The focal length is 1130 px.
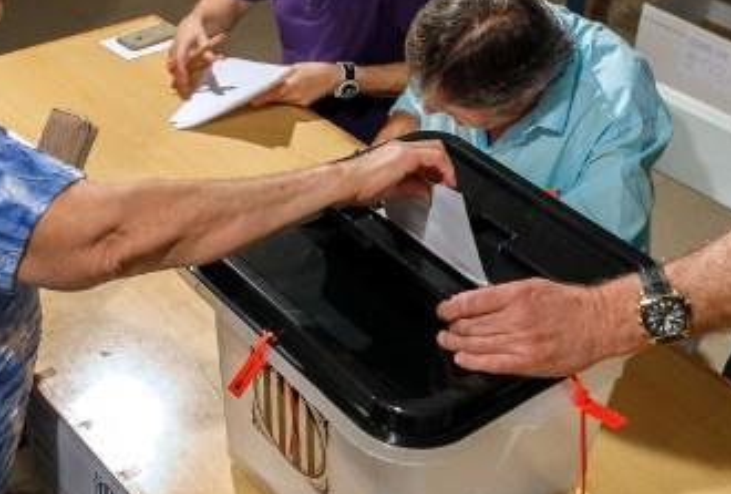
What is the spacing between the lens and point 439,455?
1.03 m

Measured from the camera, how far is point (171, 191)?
1152 millimetres

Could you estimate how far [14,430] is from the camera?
1428 millimetres

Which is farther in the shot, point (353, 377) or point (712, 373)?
point (712, 373)

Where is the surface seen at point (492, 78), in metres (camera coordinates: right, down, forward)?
(0.19, -0.25, 1.65)

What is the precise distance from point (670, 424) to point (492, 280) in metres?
0.40

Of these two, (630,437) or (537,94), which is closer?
(630,437)

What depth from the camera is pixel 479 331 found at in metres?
1.09

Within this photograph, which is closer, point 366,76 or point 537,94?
point 537,94

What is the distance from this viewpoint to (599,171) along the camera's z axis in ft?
5.57

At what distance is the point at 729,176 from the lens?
315 centimetres

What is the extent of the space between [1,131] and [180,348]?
520mm

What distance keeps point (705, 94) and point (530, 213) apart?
2.04 m

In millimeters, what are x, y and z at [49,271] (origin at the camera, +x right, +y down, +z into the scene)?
(-307, 23, 1106)

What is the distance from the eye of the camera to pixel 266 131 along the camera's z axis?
2.08 meters

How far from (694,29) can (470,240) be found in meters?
2.16

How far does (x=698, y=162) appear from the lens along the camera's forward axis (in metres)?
3.24

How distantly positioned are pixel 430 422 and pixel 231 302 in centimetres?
27

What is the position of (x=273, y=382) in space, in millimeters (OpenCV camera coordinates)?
(-94, 139, 1170)

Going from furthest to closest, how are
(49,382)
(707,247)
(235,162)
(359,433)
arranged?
(235,162), (49,382), (707,247), (359,433)

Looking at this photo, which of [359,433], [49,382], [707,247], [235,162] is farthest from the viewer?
[235,162]

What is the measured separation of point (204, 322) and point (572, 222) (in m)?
0.58

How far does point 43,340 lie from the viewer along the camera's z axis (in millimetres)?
1580
